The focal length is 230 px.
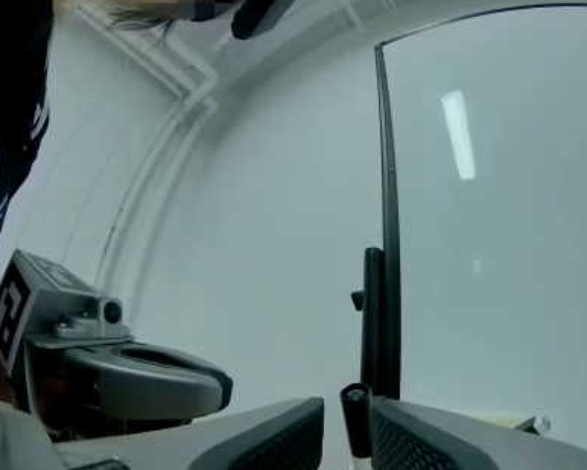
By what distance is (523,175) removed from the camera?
16.2 centimetres

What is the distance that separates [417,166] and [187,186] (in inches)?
67.68

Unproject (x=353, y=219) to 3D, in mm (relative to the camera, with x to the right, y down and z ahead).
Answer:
(171, -48, 658)

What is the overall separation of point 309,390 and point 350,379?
13.3cm

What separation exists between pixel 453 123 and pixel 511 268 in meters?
0.202

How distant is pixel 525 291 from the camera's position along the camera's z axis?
0.126 m

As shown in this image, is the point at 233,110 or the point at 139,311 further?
the point at 233,110

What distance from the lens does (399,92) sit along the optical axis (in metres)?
0.337

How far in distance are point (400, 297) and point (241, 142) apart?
156.5 centimetres

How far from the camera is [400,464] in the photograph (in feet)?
0.164

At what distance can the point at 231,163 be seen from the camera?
57.89 inches

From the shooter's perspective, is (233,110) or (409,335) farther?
(233,110)

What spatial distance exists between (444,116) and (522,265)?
22.4 centimetres

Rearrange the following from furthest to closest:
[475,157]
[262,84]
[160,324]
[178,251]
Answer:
[262,84] > [178,251] > [160,324] > [475,157]

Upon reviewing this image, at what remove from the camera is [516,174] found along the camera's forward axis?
169 mm

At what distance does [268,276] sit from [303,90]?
1141mm

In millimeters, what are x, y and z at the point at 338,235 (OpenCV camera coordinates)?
(130, -2, 672)

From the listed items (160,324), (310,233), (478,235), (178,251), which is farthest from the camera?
(178,251)

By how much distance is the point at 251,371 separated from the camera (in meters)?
0.688

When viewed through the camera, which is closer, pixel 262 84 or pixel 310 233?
pixel 310 233

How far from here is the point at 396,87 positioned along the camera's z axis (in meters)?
0.348

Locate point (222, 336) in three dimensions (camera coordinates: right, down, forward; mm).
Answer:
(-292, 386, 857)

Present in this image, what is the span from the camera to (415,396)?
149 millimetres
